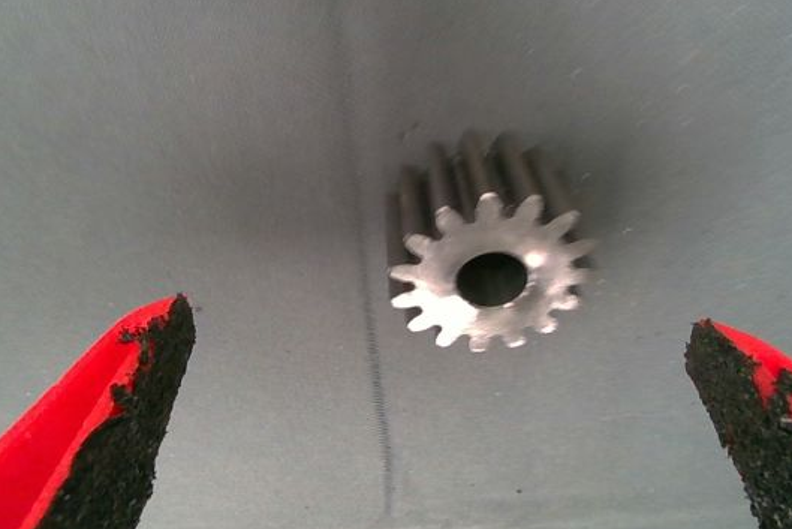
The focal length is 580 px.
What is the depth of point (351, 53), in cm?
11.4
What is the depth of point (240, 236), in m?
0.137
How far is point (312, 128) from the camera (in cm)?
12.2
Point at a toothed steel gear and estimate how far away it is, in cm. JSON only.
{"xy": [487, 219], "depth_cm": 10.6}
